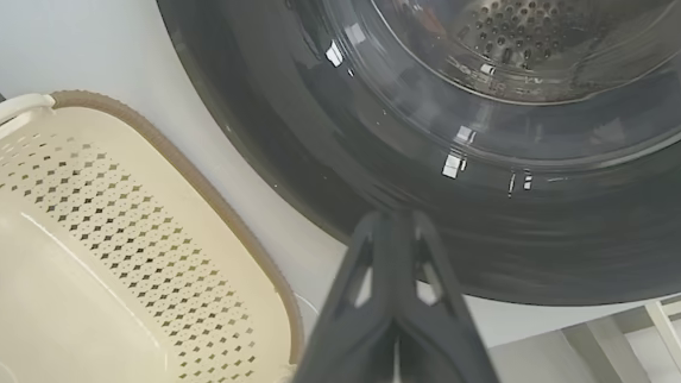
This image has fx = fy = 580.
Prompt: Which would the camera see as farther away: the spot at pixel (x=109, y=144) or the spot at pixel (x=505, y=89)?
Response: spot at pixel (x=109, y=144)

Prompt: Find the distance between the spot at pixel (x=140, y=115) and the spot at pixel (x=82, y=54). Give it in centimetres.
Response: 6.4

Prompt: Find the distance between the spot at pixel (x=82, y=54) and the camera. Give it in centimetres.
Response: 46.8

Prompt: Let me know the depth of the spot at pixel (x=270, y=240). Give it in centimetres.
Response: 52.9

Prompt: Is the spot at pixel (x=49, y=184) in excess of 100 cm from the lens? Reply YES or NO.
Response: NO

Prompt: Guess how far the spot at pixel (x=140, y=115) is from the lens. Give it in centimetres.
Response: 47.2

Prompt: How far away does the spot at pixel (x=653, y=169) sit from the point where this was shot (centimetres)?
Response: 35.5

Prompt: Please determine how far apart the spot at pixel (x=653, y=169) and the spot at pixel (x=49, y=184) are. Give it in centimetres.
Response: 47.3

